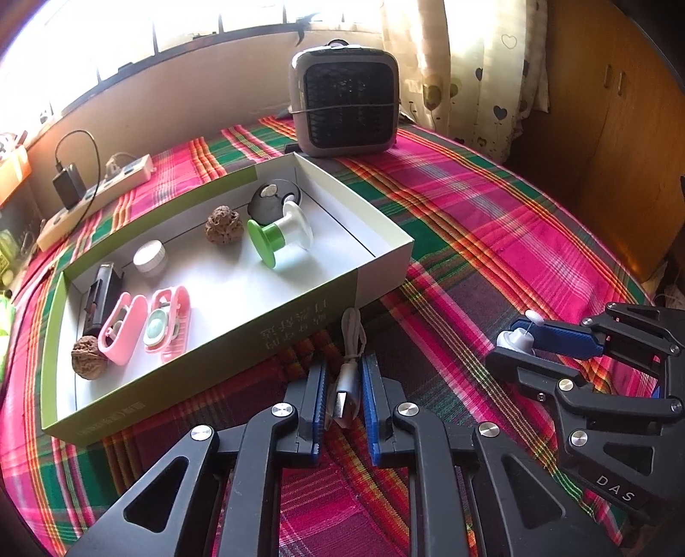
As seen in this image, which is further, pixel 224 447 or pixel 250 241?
pixel 250 241

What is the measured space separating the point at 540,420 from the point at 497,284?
95 mm

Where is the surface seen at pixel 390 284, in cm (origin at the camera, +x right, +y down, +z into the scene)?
(2.7, -0.4, 14.6)

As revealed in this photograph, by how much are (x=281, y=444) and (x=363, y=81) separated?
293 mm

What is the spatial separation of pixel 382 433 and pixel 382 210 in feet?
0.577

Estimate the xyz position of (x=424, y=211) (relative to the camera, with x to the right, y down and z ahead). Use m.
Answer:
(0.068, -0.066, 0.205)

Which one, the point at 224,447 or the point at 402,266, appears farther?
the point at 402,266

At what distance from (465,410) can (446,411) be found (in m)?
0.010

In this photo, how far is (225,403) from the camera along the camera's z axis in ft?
0.370

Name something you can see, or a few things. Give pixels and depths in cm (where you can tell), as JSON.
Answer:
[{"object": "open cardboard box", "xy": [377, 274], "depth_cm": 12.9}, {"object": "plaid tablecloth", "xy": [492, 240], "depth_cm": 18.7}, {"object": "coiled white USB cable", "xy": [348, 369]}]

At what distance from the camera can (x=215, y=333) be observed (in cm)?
13.5

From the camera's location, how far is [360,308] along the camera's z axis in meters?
0.147

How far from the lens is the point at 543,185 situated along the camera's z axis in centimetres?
67.4

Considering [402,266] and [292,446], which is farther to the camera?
[402,266]

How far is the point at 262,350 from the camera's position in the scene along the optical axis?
0.384 feet

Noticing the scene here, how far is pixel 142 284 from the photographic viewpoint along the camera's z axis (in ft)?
0.517

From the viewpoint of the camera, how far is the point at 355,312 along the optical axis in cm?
13.4

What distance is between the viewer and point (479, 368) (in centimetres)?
12.4
